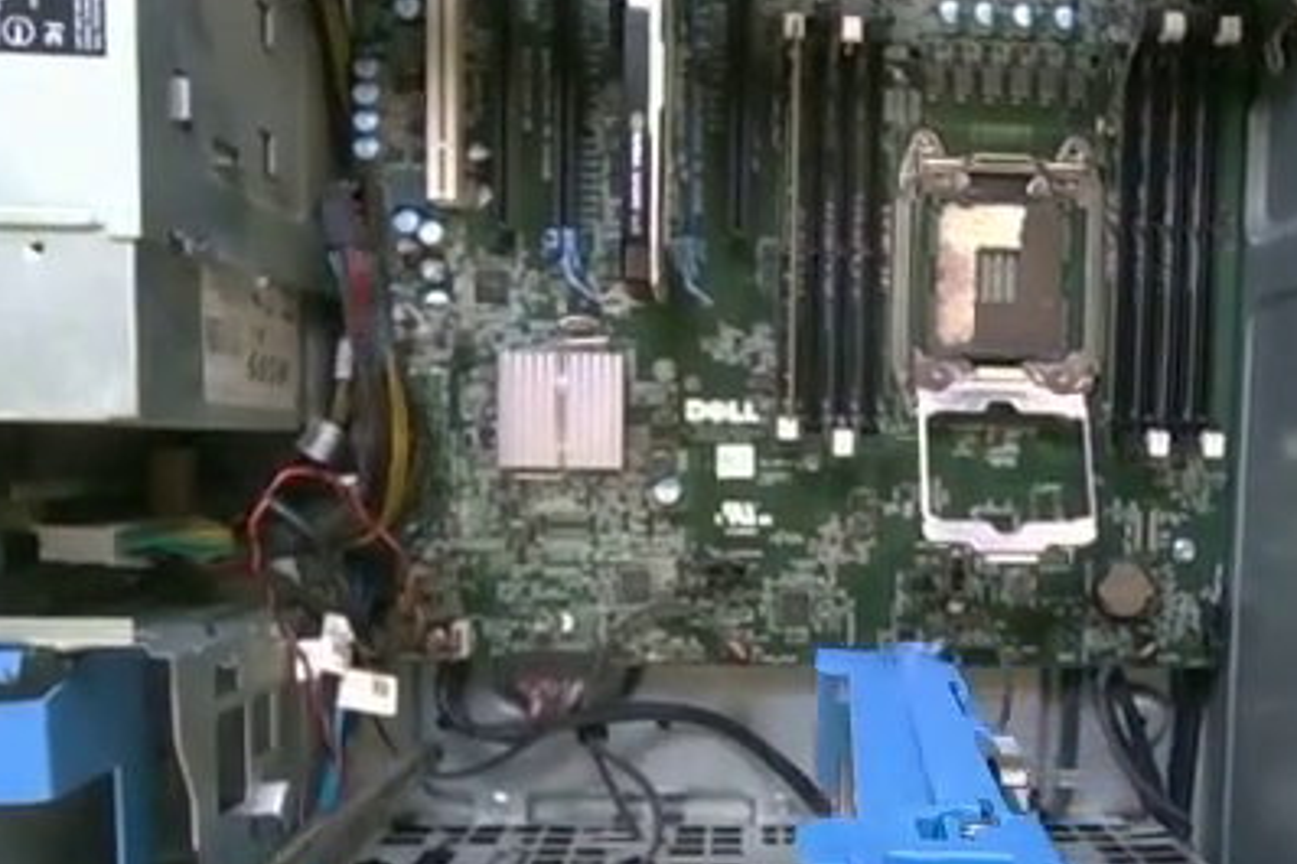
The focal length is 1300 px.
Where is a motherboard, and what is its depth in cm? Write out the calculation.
Pixel: (806, 180)
Edges: (388, 232), (1235, 240)
Apparent span = sqrt((1235 - 388)^2 + (240 - 232)^2) = 847 px
Actual span ≈ 31.0 cm
Depth = focal length * actual span / apparent span = 1300 * 31.0 / 847 = 47.6 cm
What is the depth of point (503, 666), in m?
0.482
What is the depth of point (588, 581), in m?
0.480
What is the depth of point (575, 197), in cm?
46.1
